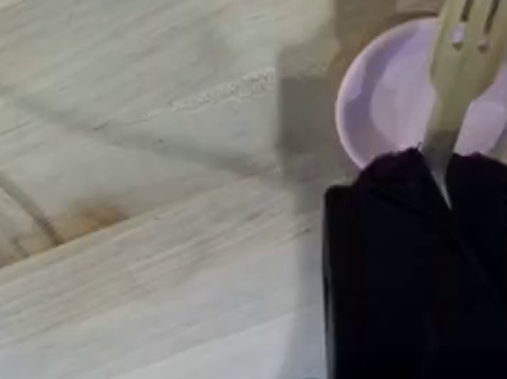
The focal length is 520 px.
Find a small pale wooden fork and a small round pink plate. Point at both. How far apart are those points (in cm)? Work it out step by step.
Small pale wooden fork: pixel (464, 58), depth ≈ 18.6 cm
Small round pink plate: pixel (395, 99), depth ≈ 23.3 cm
Offset in the image plane ≈ 2.1 cm
Depth offset = 23.3 - 18.6 = 4.7 cm
Total distance = sqrt(offset in the image plane^2 + depth offset^2) = sqrt(2.1^2 + 4.7^2) = 5.1 cm
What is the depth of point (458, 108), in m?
0.194
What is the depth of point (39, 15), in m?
0.203
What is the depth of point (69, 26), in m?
0.207
